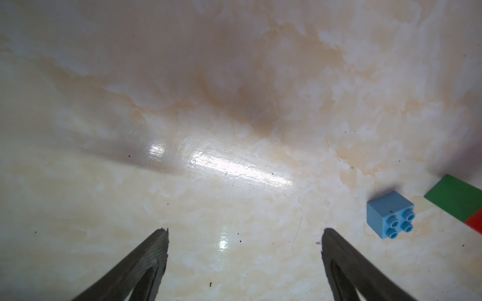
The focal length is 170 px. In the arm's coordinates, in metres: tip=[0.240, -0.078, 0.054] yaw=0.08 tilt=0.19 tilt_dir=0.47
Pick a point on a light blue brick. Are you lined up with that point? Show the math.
Light blue brick: at (389, 209)
Spot straight below the gripper: (232, 189)
Error right in the picture ≈ 0.147 m
Error up in the picture ≈ -0.031 m
Picture right, in the arm's axes = (cos(yaw), sin(yaw)) = (cos(0.08), sin(0.08)) = (0.997, 0.080)
Picture up, in the arm's axes = (-sin(yaw), cos(yaw)) = (-0.080, 0.997)
Move = error right × picture right + error up × picture up = 0.147 × (0.997, 0.080) + (-0.031) × (-0.080, 0.997) = (0.149, -0.019) m
Target = tip + move = (0.240, -0.078) + (0.149, -0.019) = (0.389, -0.097) m
Length of the move = √(0.149² + (-0.019)²) = 0.150 m
Lined up (within 0.02 m)? 0.150 ≥ 0.02, so no
